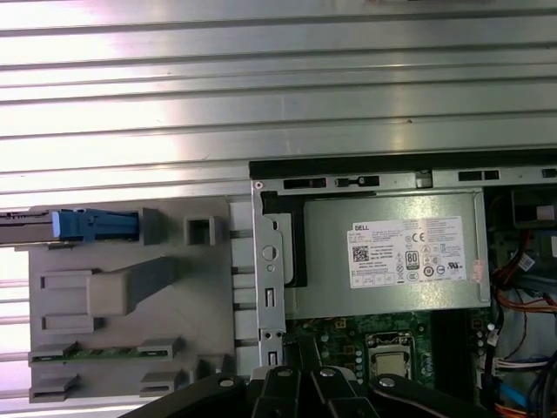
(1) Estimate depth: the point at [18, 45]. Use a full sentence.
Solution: The distance between the lens and the point at [18, 45] is 38.2cm.
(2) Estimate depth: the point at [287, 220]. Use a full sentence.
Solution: The distance between the lens and the point at [287, 220] is 21.1cm.
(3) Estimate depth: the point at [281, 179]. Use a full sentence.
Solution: The distance between the lens and the point at [281, 179] is 21.4cm.
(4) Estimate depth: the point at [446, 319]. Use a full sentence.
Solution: The distance between the lens and the point at [446, 319] is 36.2cm.
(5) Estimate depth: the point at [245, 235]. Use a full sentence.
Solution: The distance between the lens and the point at [245, 235] is 38.1cm.
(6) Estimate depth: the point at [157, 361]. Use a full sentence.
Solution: The distance between the lens and the point at [157, 361] is 36.6cm.
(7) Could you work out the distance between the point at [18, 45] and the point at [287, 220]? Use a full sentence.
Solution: The point at [287, 220] lies at a distance from the point at [18, 45] of about 39.3cm.
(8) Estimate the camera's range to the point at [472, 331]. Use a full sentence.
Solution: The z-distance from the camera to the point at [472, 331] is 35.9cm.
